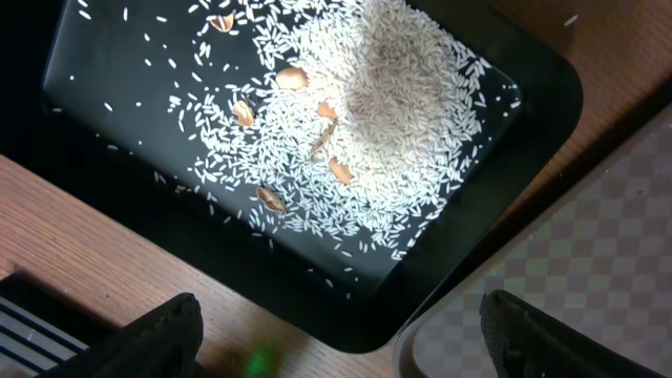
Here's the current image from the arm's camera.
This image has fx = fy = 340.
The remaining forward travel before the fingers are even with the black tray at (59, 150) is 11.8 cm.
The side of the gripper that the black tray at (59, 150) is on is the left.
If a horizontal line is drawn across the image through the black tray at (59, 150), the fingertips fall below it.
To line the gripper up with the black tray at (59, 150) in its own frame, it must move 0.5 cm up.
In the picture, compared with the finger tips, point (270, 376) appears lower.
